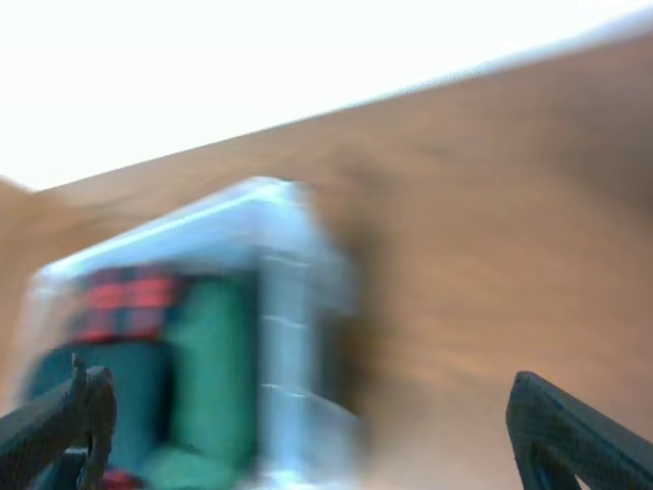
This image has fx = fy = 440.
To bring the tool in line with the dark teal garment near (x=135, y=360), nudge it left.
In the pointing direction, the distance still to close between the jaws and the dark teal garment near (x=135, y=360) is 25.5 cm.
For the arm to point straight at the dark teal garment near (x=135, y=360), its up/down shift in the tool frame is 19.8 cm down.
